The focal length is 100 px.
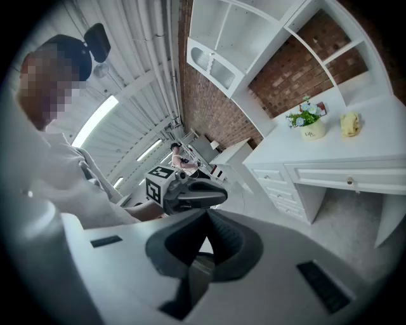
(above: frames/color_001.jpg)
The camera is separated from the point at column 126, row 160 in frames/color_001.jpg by 290 cm.
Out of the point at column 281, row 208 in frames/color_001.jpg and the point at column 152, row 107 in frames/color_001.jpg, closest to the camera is the point at column 281, row 208 in frames/color_001.jpg.
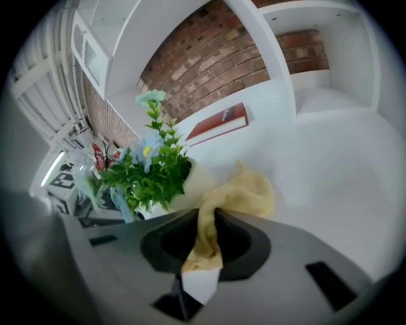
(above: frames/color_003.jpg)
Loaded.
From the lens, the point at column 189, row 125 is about 62 cm away.
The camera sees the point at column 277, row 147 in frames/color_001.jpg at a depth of 54 cm.
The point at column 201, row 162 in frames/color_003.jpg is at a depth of 28 cm.
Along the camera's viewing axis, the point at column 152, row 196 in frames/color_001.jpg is 20 cm out.
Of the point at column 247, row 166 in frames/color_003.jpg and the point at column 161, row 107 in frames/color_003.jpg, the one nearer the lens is the point at column 247, row 166 in frames/color_003.jpg.
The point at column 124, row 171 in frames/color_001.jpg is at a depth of 351 cm.
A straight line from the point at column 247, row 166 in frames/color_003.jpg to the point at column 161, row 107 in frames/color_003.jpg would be 79 cm long.
